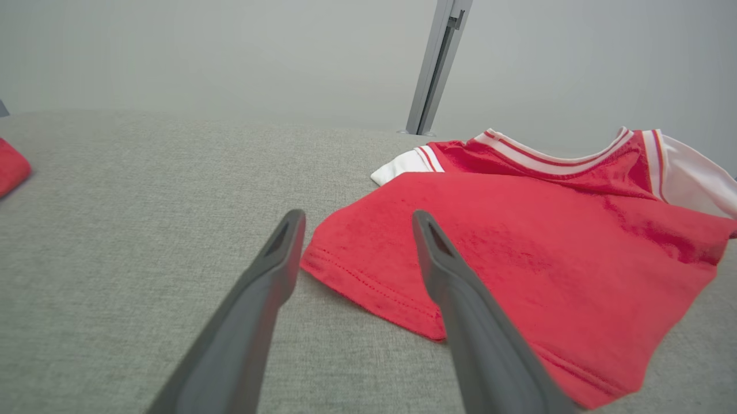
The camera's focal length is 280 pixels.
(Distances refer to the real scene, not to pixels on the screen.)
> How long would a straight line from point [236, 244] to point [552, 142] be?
roughly 0.810 meters
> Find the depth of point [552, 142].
roughly 0.731 meters
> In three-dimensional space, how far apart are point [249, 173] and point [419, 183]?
roughly 0.153 meters
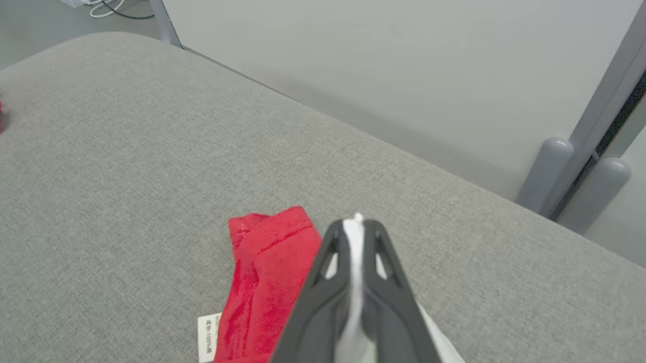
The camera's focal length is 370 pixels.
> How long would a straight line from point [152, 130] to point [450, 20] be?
roughly 0.376 meters
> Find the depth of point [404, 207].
roughly 0.273 meters
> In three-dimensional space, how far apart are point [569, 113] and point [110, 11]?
roughly 1.748 meters
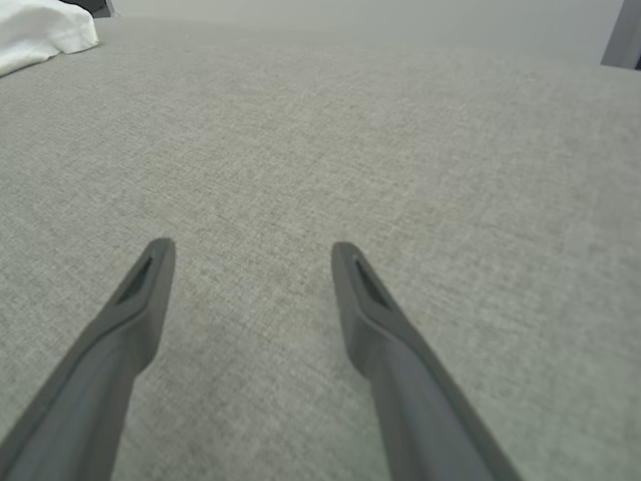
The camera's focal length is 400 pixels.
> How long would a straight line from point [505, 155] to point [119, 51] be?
roughly 0.313 meters
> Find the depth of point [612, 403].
roughly 0.100 meters
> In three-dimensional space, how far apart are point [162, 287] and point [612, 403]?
roughly 0.107 meters
